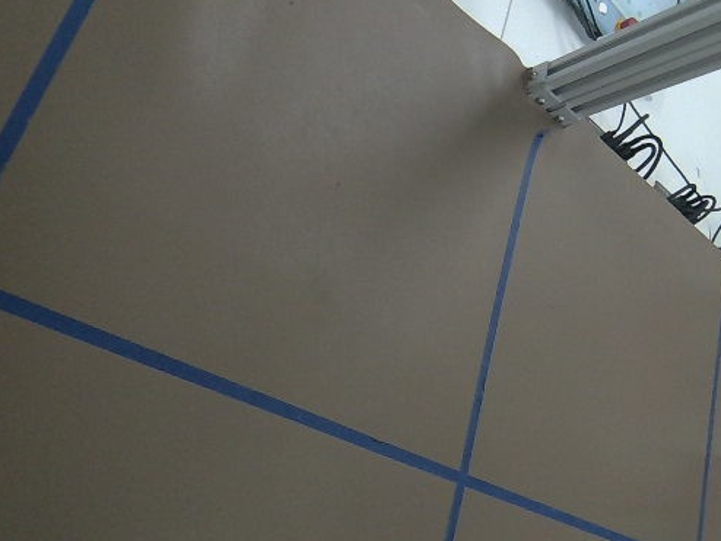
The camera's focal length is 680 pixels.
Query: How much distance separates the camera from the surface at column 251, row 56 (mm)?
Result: approximately 494 millimeters
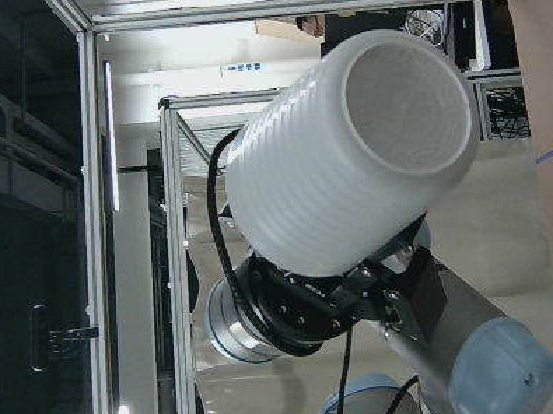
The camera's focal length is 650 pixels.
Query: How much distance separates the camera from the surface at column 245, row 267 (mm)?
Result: approximately 462 millimeters
